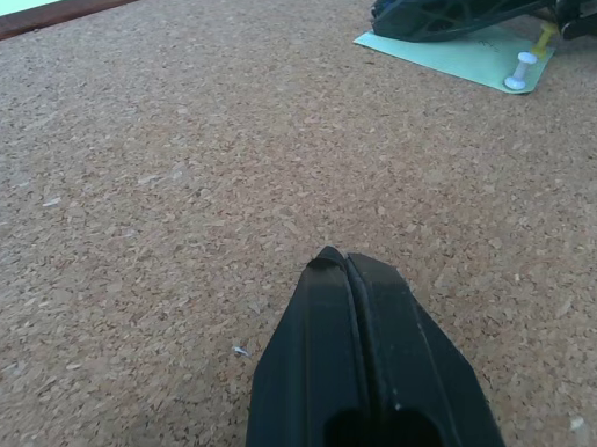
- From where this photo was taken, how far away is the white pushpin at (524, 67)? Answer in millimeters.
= 168
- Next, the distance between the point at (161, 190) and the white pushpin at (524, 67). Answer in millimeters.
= 139
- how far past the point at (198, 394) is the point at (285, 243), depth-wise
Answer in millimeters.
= 28
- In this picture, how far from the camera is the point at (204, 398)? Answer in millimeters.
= 88
